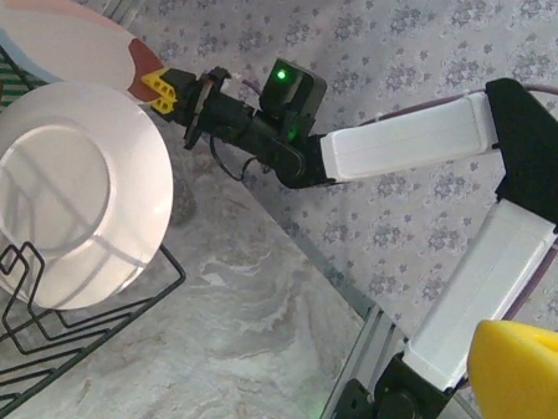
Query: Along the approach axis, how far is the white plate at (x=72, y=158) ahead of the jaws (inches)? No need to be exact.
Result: Approx. 12in
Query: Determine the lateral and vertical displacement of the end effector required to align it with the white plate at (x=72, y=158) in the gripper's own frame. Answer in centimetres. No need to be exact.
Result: 13cm to the left, 10cm down
